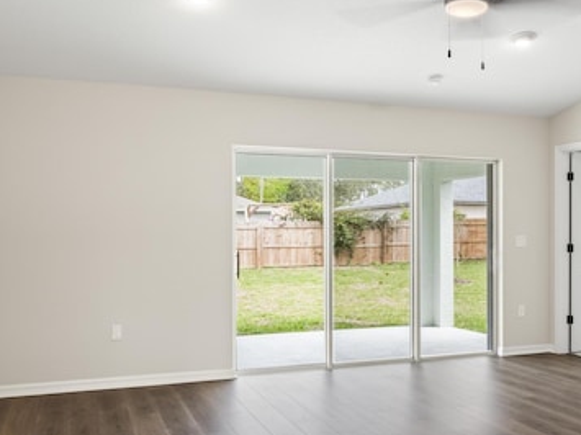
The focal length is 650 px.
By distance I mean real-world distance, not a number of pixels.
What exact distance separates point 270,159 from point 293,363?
6.29 feet

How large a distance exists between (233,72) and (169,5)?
3.59 feet

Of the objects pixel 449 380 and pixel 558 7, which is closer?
pixel 558 7

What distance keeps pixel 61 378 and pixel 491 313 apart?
414 centimetres

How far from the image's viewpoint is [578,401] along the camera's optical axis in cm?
457

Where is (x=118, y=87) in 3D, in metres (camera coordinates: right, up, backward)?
(-1.41, 1.08, -5.65)

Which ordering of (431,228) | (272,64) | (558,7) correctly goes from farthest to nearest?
(431,228)
(272,64)
(558,7)

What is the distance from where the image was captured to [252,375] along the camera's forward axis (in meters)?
5.87

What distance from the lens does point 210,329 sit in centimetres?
577

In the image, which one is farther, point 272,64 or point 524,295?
point 524,295

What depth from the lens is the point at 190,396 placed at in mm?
5163

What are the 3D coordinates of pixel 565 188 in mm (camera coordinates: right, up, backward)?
(2933, 310, -6598)

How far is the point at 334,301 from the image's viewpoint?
6177mm

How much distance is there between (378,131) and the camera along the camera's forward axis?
20.6 ft

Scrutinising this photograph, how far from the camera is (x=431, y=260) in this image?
642 cm

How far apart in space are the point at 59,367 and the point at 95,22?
2.71 m

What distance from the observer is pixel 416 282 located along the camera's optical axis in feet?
20.8

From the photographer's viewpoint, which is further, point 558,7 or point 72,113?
point 72,113

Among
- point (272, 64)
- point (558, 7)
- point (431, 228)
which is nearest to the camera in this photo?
point (558, 7)

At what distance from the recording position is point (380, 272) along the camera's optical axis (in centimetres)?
627

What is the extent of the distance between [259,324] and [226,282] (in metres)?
0.63

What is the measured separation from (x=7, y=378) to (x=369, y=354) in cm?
309

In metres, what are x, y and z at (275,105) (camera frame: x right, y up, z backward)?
(-0.12, 1.02, -6.00)
